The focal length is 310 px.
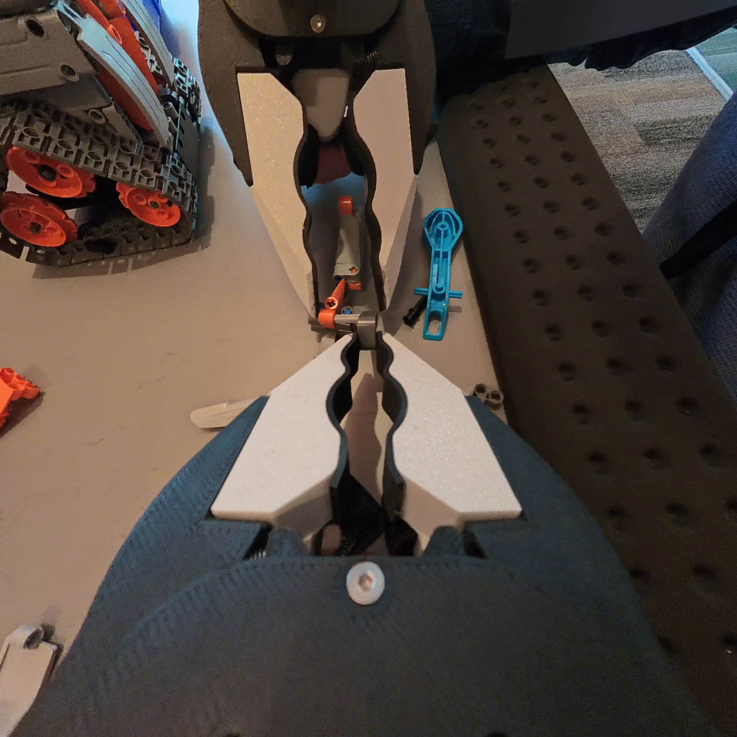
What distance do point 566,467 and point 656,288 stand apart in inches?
4.43

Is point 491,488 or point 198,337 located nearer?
point 491,488

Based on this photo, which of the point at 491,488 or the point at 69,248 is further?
the point at 69,248

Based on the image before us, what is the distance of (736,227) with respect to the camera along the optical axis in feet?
0.52

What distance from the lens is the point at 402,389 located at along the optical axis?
0.10 m

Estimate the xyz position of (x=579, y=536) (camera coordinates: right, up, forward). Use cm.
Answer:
(4.0, -3.2, 5.9)

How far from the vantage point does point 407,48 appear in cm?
13.0

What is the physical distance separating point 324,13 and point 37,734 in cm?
20.3

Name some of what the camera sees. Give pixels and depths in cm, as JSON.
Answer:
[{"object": "black studded mat", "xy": [578, 279], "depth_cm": 17.0}, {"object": "grey table", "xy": [139, 359], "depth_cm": 19.2}, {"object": "small grey beam", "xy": [367, 325], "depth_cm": 13.7}]

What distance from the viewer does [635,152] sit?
132.5 centimetres

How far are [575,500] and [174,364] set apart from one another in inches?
8.13

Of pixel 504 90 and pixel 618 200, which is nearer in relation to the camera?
pixel 618 200

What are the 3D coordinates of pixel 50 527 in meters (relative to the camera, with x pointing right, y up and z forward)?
(-0.162, -0.081, 0.158)

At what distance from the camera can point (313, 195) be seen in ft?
0.78

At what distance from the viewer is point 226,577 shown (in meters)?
0.05

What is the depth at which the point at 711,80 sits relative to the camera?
4.825 feet

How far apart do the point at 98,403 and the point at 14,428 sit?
0.160ft

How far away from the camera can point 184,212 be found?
0.664ft
